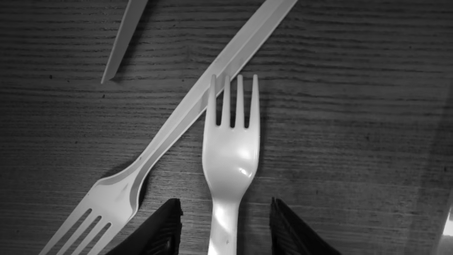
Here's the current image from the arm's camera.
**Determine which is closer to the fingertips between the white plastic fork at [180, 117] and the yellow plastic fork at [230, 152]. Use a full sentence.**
Among the white plastic fork at [180, 117] and the yellow plastic fork at [230, 152], the end effector's fingertips are closer to the yellow plastic fork.

